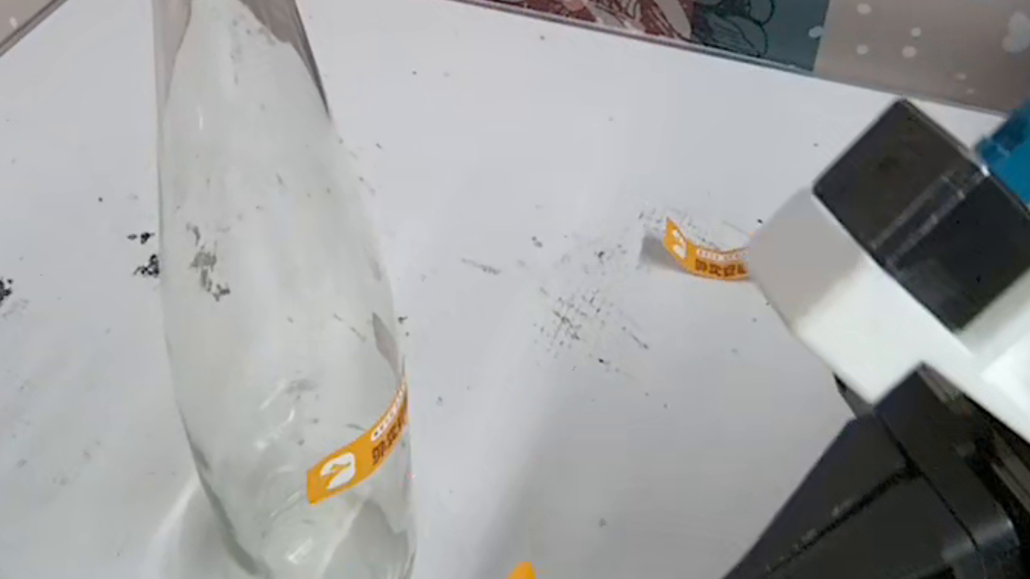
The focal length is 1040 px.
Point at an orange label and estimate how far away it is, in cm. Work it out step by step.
Pixel: (354, 463)
Opposite edges: (310, 503), (406, 408)
Span in the image = √((406 - 310)² + (503 - 408)²) = 135 px
Physical span ≈ 4.1 cm
Depth = focal length × physical span / span in the image = 1040 × 4.1 / 135 = 31.6 cm
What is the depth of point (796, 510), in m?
0.257
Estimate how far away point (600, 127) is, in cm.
61.2
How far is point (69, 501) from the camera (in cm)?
44.9
